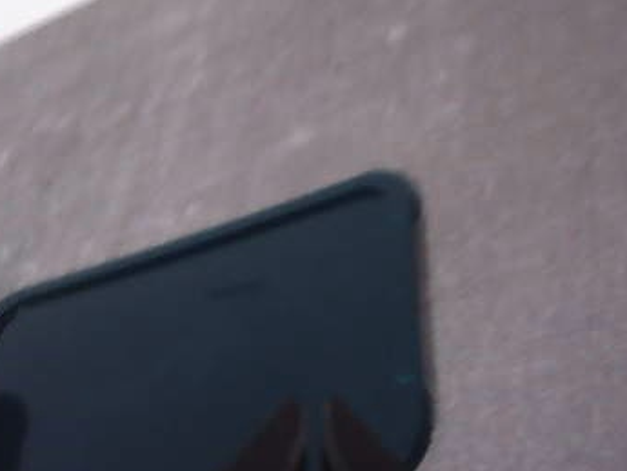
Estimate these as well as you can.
Input: Estimate the distance between the camera and pixel (262,28).
Output: About 578 mm.
Input: what is distance between pixel (537,426) and pixel (69,153)
Output: About 416 mm.
Input: does pixel (155,91) sit closer to the lens than pixel (157,179) does
True or false?
Output: False.
Input: Is pixel (317,302) less than 500 mm out from the lens? True or false?
Output: True.
Input: What's the z-distance of pixel (288,255) from the camera?
Output: About 396 mm.
Input: Please compute the straight-line distance between pixel (262,28) and pixel (288,255).
Output: About 241 mm.
